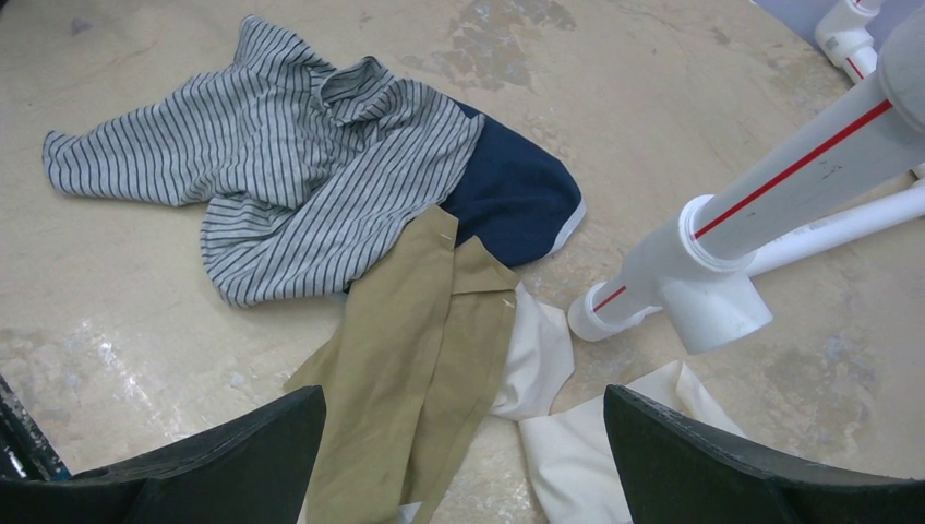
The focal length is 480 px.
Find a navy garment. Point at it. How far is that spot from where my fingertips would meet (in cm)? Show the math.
Where the fingertips would meet: pixel (463, 385), depth ≈ 14.6 cm
Navy garment: pixel (515, 204), depth ≈ 35.9 cm
Ahead = object depth - fingertip depth = 35.9 - 14.6 = 21.3 cm
Right of the fingertips ≈ 3.6 cm
Down from the fingertips ≈ -8.4 cm
Total distance = sqrt(ahead^2 + right^2 + down^2) = sqrt(21.3^2 + 3.6^2 + (-8.4)^2) = 23.2 cm
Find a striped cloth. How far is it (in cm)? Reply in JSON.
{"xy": [319, 152], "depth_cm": 34.6}
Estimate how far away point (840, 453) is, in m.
0.343
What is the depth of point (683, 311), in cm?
20.4
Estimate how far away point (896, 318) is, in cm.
38.4
